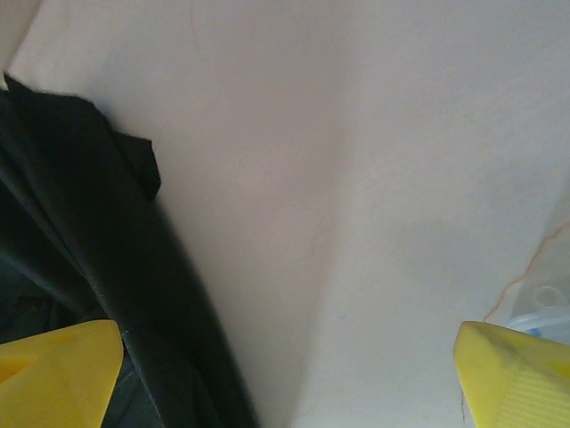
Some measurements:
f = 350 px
Projected onto the approach axis, the distance from the fingertips to the black fabric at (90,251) comes to 11 centimeters.
The side-to-side move that centers the gripper on the black fabric is 12 centimeters left.
